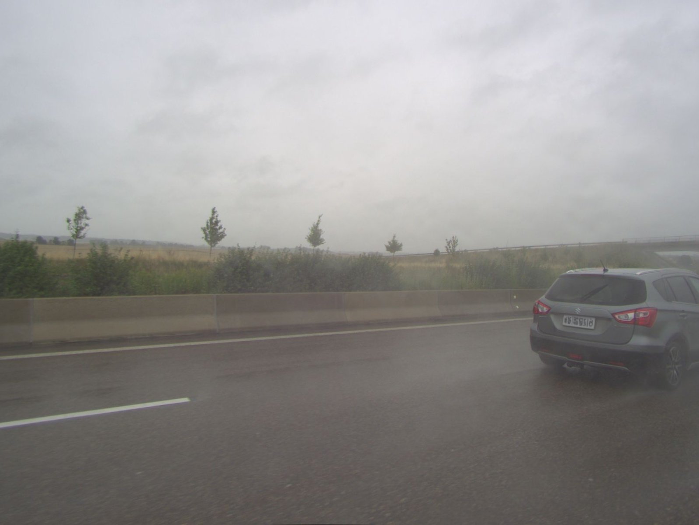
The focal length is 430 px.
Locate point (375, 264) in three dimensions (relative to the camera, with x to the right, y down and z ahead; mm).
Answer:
(755, 41, 12728)

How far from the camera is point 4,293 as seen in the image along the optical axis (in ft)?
25.6

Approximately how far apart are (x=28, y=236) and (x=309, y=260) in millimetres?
6416

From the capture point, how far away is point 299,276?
11565 mm

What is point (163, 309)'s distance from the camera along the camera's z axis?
9.16 m

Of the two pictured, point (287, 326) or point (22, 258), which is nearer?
point (22, 258)

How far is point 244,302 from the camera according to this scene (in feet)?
33.7

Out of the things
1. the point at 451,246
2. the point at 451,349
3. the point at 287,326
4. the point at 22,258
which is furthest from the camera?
the point at 451,246

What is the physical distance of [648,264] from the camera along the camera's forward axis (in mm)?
23221

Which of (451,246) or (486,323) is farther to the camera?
(451,246)

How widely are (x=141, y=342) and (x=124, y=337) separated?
1.13 meters

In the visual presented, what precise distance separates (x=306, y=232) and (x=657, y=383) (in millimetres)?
35855

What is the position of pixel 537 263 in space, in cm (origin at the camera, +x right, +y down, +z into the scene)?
(201, 1, 476)

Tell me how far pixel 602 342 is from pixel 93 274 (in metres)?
9.21

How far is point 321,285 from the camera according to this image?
1179cm

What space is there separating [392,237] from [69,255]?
38893 millimetres

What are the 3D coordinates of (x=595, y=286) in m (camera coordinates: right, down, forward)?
(2.49, 0.24, 4.52)

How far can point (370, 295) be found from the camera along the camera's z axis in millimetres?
12318

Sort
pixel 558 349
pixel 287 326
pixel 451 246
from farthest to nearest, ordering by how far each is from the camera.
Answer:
pixel 451 246
pixel 287 326
pixel 558 349

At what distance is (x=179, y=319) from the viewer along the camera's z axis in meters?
9.30

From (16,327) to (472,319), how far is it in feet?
26.4

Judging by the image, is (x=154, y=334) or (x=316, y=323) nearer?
(x=154, y=334)

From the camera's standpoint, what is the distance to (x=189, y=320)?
9360 millimetres
